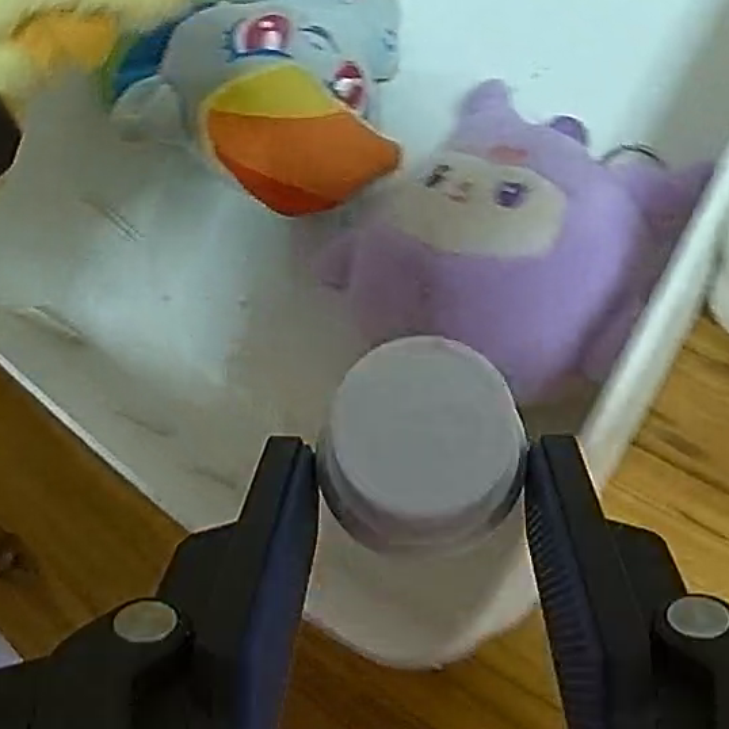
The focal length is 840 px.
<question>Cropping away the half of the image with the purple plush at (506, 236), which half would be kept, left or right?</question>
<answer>left</answer>
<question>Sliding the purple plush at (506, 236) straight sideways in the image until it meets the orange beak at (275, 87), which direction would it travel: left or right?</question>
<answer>left</answer>
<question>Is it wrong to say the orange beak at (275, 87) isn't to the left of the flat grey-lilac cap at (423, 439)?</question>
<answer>yes</answer>
